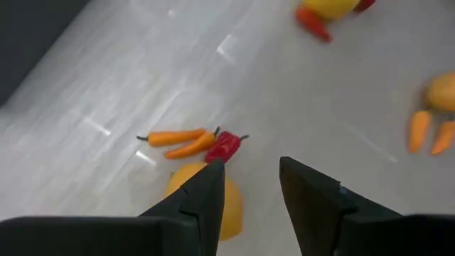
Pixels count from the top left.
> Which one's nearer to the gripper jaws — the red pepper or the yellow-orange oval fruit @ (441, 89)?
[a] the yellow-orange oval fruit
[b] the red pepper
[b] the red pepper
